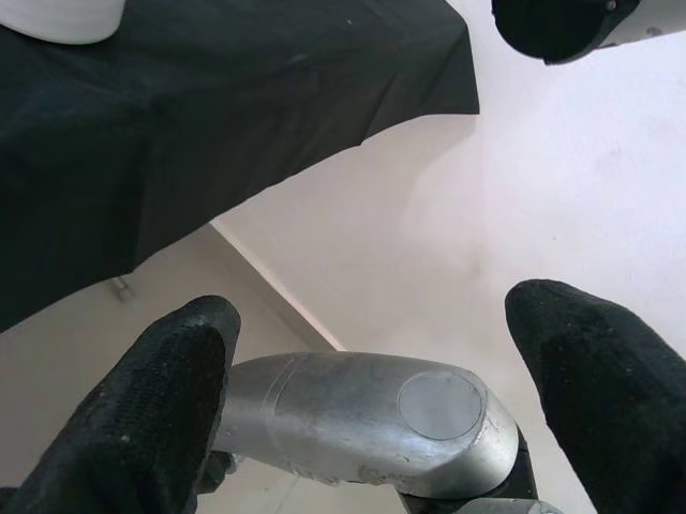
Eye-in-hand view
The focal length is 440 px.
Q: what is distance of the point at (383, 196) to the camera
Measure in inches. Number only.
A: 31.6
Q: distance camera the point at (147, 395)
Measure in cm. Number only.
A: 6.7
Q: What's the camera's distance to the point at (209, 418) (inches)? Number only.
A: 2.9
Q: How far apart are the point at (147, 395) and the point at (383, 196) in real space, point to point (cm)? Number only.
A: 75.4
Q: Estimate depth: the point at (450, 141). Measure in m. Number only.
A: 0.680
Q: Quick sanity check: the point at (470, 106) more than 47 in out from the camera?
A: No.
